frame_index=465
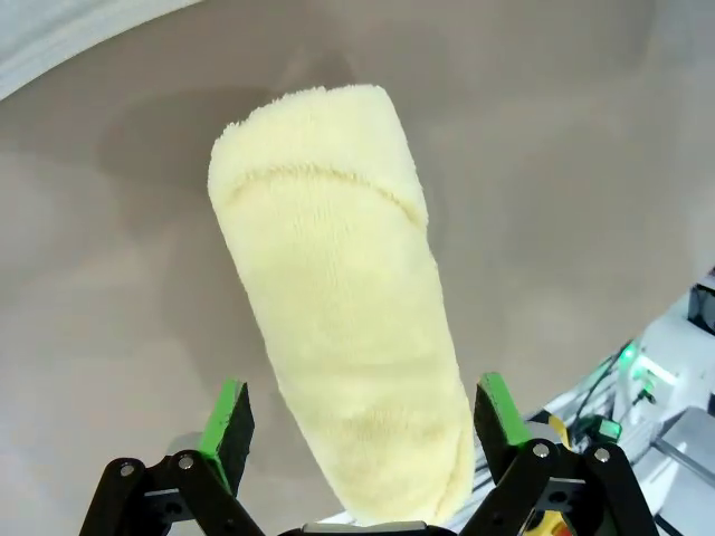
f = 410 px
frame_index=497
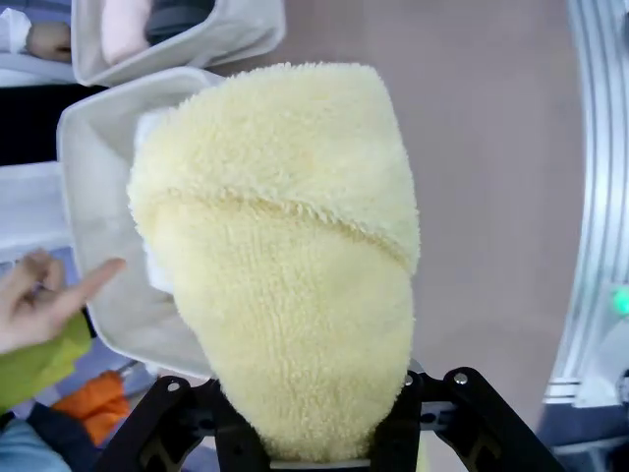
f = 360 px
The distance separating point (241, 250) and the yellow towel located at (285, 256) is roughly 1.0 cm.
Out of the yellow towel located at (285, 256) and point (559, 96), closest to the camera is the yellow towel located at (285, 256).
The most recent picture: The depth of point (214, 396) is 9.7 cm.
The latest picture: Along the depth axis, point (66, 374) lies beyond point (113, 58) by 106.3 cm.
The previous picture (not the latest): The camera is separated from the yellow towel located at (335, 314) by 13.9 cm.
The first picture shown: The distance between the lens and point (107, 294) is 17.3 cm.
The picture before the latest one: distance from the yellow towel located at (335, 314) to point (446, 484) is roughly 10.6 cm
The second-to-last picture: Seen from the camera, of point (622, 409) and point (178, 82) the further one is point (622, 409).
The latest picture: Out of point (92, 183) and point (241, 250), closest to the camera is point (241, 250).
